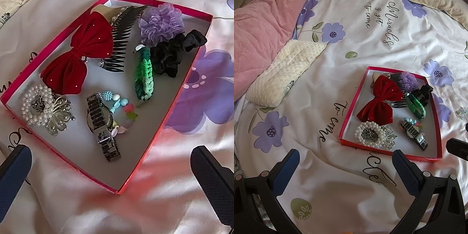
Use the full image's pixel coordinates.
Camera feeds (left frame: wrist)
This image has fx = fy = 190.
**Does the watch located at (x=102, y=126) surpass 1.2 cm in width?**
yes

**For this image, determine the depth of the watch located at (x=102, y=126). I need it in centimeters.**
19.8

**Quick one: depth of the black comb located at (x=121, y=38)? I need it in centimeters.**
24.8

